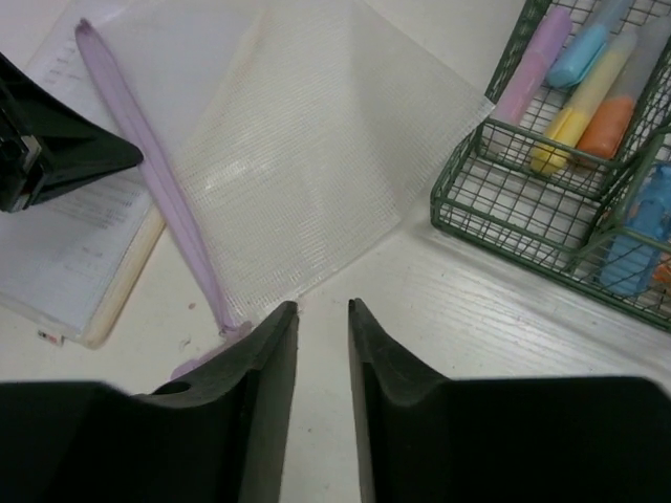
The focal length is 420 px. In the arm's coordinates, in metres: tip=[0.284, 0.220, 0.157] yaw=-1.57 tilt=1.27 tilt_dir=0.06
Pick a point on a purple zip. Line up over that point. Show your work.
Purple zip: at (99, 60)
Where the gripper would land: (368, 359)
Error right in the image ≈ -0.250 m
Error up in the image ≈ 0.291 m
Image right, in the arm's axes = (cos(yaw), sin(yaw)) = (cos(-1.57), sin(-1.57)) = (0.001, -1.000)
Image up, in the arm's axes = (-sin(yaw), cos(yaw)) = (1.000, 0.001)
Move = error right × image right + error up × image up = -0.250 × (0.001, -1.000) + 0.291 × (1.000, 0.001) = (0.291, 0.250) m
Goal = tip + move = (0.284, 0.220) + (0.291, 0.250) = (0.575, 0.470) m
Distance to move = √(0.291² + 0.250²) = 0.384 m
Lined up before the move (within 0.02 m)? 0.384 ≥ 0.02, so no
